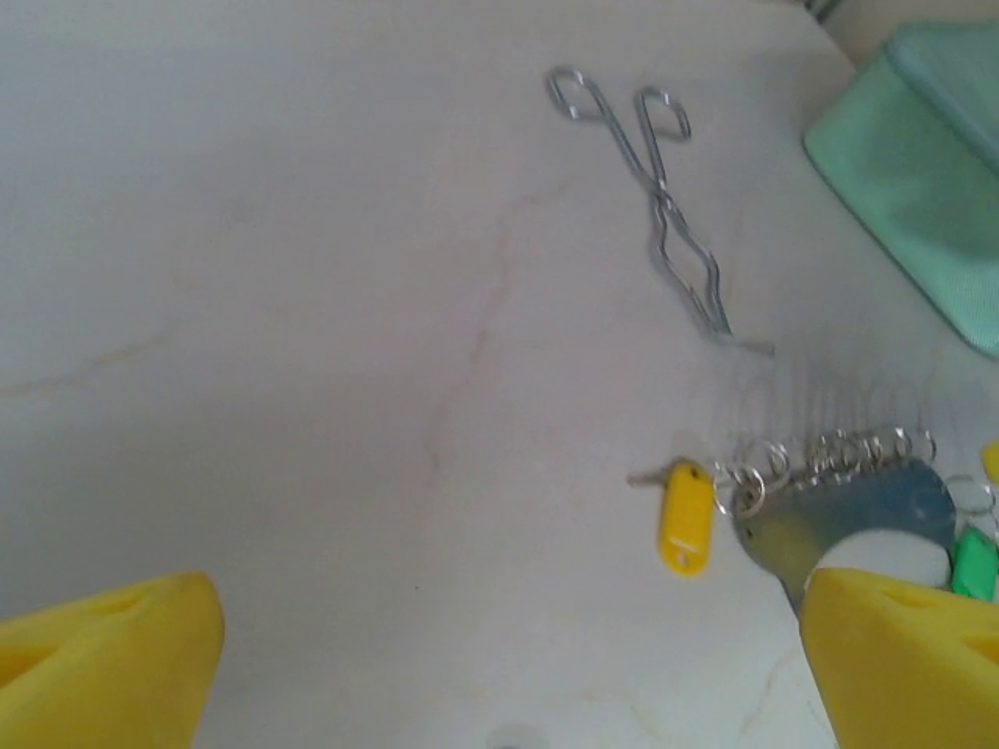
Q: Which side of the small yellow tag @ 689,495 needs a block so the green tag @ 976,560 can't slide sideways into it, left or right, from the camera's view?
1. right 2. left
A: 1
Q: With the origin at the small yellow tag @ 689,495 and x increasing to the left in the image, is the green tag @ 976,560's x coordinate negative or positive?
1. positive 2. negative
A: 2
